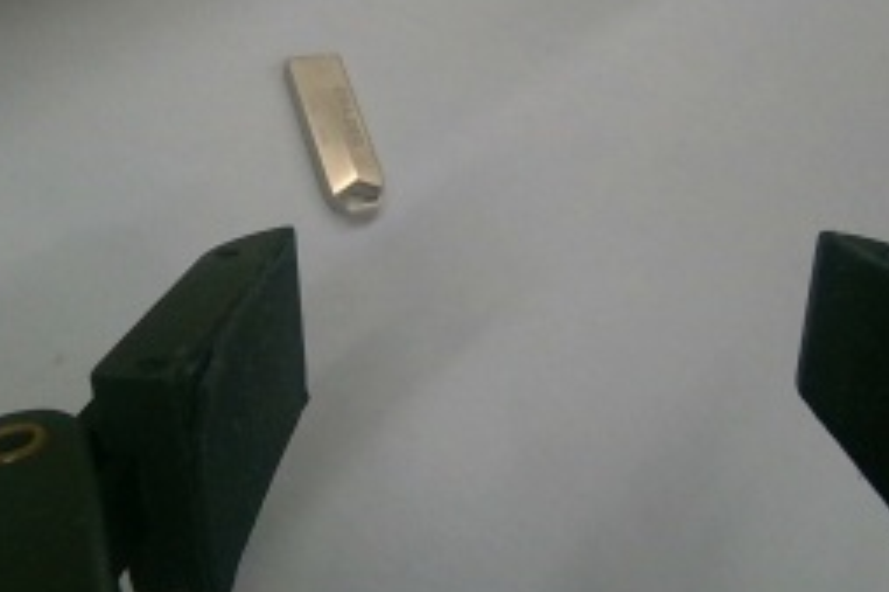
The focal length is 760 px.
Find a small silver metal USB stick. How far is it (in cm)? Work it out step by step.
Position in the image: (337, 134)
Edge pixels: (310, 143), (367, 125)
Size in the image = sqrt((367 - 310)**2 + (143 - 125)**2) = 60 px
Real size ~ 1.3 cm
Distance from the camera = focal length * real size / size in the image = 760 * 1.3 / 60 = 16.5 cm
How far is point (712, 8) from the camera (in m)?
0.233
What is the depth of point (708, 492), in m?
0.166
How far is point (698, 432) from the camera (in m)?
0.172
